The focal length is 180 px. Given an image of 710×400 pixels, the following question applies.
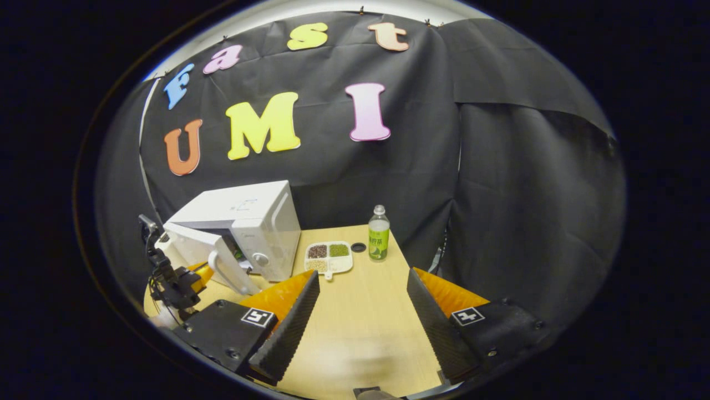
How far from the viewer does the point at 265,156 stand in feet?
2.239

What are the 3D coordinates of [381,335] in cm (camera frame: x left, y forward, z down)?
(-5.6, 29.0, 33.5)

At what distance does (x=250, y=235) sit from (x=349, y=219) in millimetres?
543

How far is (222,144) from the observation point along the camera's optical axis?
0.602 m

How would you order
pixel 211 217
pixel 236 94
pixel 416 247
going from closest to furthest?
pixel 211 217
pixel 236 94
pixel 416 247

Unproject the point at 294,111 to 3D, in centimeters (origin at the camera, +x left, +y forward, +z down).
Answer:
(26.6, 62.8, -45.2)

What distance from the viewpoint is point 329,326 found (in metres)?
0.323

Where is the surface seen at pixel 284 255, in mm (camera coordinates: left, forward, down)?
(209, 460, 165)

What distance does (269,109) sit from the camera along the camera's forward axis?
0.601 m

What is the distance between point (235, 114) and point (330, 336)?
0.986 m

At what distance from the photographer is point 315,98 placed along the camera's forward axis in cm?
61.1

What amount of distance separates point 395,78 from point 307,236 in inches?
33.78

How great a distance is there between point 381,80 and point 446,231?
958mm

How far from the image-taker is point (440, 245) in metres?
1.025

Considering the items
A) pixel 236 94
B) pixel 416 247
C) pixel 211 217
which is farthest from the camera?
pixel 416 247

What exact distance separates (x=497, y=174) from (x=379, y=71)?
2.225 ft

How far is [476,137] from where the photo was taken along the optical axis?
1.819 ft

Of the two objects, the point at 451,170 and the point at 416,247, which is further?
the point at 416,247

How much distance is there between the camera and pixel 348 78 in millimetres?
574

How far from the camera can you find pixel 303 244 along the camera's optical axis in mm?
642

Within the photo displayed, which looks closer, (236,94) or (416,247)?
(236,94)

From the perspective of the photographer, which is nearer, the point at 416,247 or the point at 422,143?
the point at 422,143

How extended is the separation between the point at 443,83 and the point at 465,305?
910 mm
